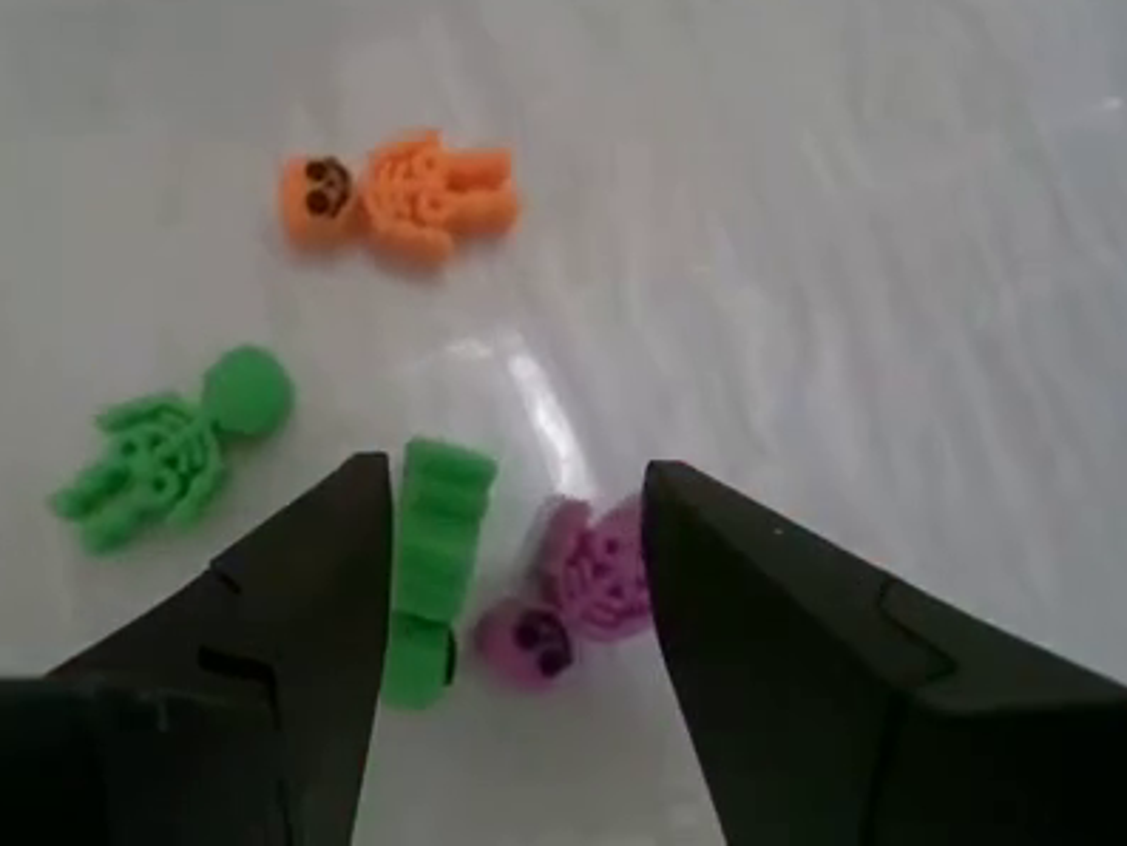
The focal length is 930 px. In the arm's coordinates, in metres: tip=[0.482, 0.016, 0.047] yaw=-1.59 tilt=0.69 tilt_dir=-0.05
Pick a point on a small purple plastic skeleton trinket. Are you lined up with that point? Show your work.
Small purple plastic skeleton trinket: at (566, 597)
Going straight down, the gripper lands at: (512, 523)
Gap right in the picture ≈ 0.006 m
Gap up in the picture ≈ -0.010 m
Picture right, in the arm's axes = (cos(yaw), sin(yaw)) = (cos(-1.59), sin(-1.59)) = (-0.019, -1.000)
Picture up, in the arm's axes = (-sin(yaw), cos(yaw)) = (1.000, -0.019)
Move = gap right * picture right + gap up * picture up = 0.006 * (-0.019, -1.000) + (-0.010) * (1.000, -0.019) = (-0.010, -0.006) m
Target = tip + move = (0.482, 0.016) + (-0.010, -0.006) = (0.472, 0.010) m
Distance to move = sqrt((-0.010)^2 + (-0.006)^2) = 0.012 m
Lined up (within 0.02 m)? 0.012 < 0.02, so yes
